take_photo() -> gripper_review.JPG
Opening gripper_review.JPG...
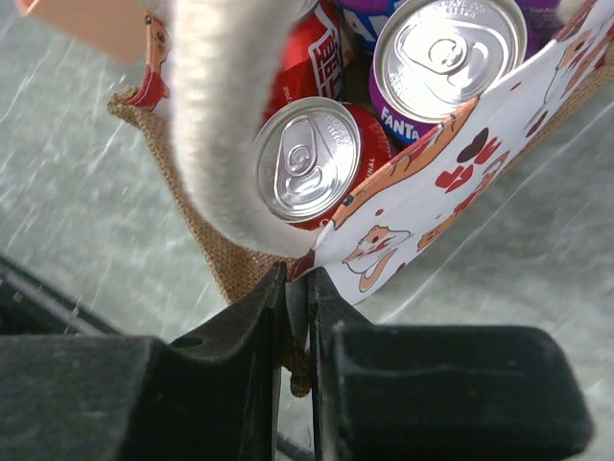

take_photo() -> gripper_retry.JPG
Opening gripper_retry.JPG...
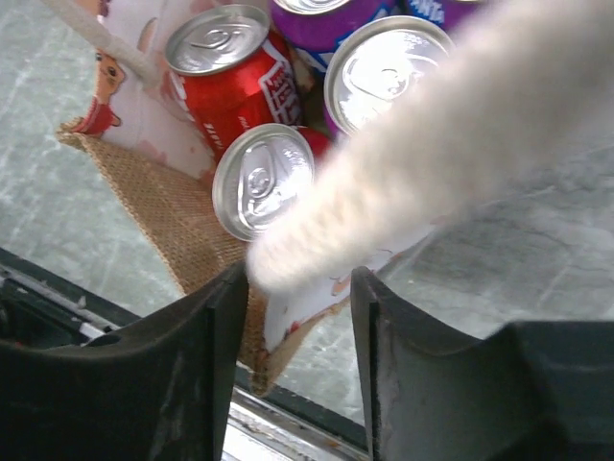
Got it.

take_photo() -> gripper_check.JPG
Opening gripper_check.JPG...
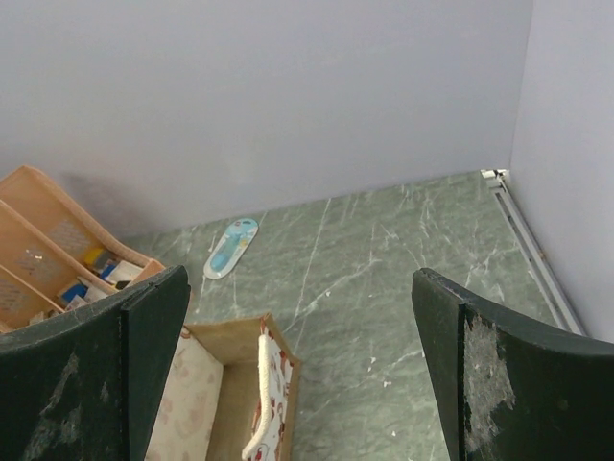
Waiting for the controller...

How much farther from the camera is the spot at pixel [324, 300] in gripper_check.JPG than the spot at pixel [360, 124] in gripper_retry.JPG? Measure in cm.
51.4 centimetres
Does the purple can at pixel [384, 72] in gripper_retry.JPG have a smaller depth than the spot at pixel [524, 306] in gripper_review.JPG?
yes
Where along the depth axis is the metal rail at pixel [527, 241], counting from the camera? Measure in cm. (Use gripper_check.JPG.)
65.8 centimetres
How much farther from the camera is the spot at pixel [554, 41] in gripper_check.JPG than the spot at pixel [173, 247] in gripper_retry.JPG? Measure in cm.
37.9 centimetres
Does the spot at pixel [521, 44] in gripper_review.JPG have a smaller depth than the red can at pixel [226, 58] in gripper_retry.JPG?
yes
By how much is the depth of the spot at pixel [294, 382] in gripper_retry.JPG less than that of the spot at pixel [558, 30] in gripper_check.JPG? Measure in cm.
22.5 centimetres
